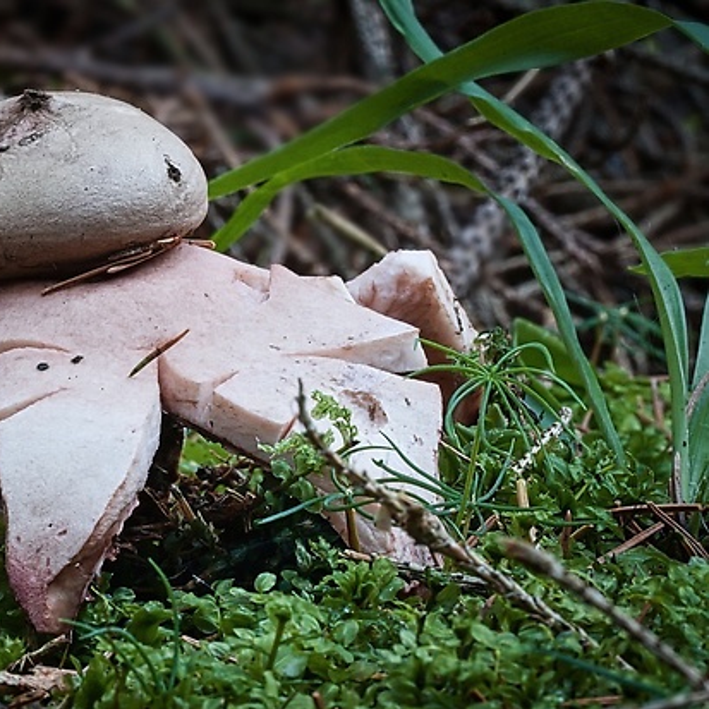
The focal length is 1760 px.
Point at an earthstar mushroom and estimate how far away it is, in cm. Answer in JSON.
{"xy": [102, 361], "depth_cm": 25.1}
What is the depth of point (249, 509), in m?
0.27
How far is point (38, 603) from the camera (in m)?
0.23
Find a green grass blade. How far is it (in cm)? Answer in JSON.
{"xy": [344, 167], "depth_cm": 30.3}
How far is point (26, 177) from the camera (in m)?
0.26
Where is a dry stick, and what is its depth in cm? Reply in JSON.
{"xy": [431, 529], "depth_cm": 21.1}
